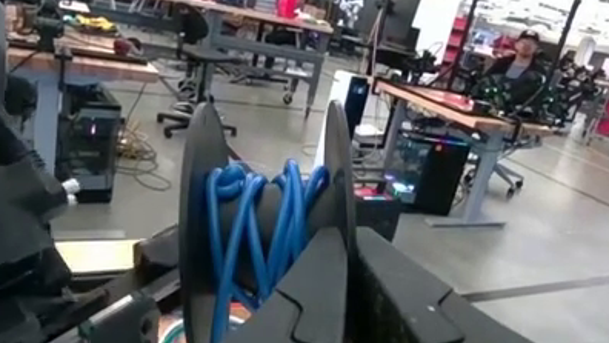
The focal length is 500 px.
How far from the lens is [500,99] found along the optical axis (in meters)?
3.256

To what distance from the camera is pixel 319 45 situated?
4.852 meters

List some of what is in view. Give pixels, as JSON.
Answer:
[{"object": "blue cord", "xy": [257, 236]}]

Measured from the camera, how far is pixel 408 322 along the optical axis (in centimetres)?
6.6

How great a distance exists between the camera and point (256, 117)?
4.621 m

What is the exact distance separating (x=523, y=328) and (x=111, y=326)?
247.2 cm

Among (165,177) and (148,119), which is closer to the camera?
(165,177)

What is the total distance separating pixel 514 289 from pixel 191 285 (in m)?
2.842

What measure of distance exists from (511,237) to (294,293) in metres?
3.564

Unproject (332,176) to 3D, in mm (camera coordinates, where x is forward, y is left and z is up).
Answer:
(113, -6, -1)

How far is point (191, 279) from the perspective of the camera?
0.114 meters

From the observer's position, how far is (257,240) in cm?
11.8

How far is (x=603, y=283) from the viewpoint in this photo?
292.3 cm

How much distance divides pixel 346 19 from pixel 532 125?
259.6cm

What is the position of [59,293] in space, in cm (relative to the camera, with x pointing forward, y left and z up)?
(20.1, 10.1, -5.0)

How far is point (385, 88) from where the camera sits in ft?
11.215

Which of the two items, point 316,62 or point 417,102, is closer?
point 417,102

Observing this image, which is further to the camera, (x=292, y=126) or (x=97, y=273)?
(x=292, y=126)
